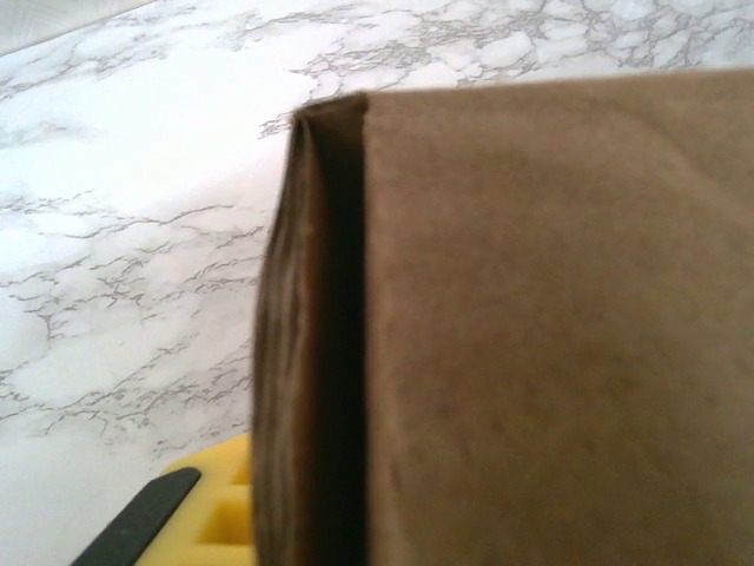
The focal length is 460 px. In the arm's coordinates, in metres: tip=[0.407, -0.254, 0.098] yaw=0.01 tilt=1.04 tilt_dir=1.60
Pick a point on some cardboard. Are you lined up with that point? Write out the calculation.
Cardboard: pixel (503, 362)
Spot straight below the gripper: (380, 424)
Gap right in the picture ~ 0.016 m
Gap up in the picture ~ -0.005 m, after correcting for the viewing angle (in raw pixels, the point is above the landing spot)
Picture right, in the arm's axes = (cos(yaw), sin(yaw)) = (cos(0.01), sin(0.01)) = (1.000, 0.010)
Picture up, in the arm's axes = (-sin(yaw), cos(yaw)) = (-0.010, 1.000)
Move = gap right * picture right + gap up * picture up = 0.016 * (1.000, 0.010) + (-0.005) * (-0.010, 1.000) = (0.016, -0.005) m
New position = tip + move = (0.407, -0.254) + (0.016, -0.005) = (0.423, -0.259) m
Length of the move = sqrt(0.016**2 + (-0.005)**2) = 0.017 m
Lined up (within 0.02 m)? 0.017 < 0.02, so yes
